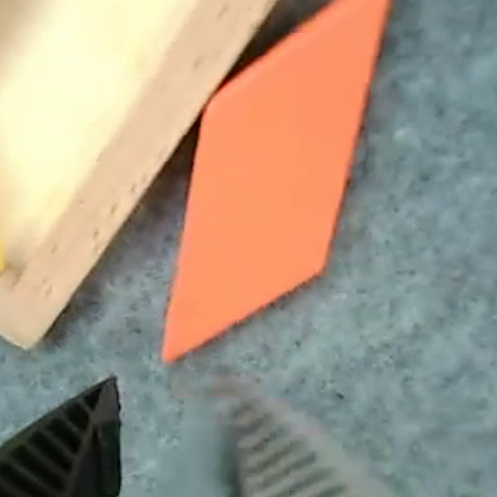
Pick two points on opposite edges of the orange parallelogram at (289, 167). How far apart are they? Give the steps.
Real span ~ 2.5 cm
Edges: (197, 144), (346, 182)
Span in the image = sqrt((346 - 197)**2 + (182 - 144)**2) = 154 px
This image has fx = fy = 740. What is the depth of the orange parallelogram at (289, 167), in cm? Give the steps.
Depth = focal length * real span / span in the image = 740 * 2.5 / 154 = 12.0 cm
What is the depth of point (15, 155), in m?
0.131
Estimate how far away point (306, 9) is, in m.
0.121
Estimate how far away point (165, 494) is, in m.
0.160
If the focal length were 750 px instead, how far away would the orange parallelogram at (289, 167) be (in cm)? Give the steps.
Depth = focal length * real span / span in the image = 750 * 2.5 / 154 = 12.2 cm
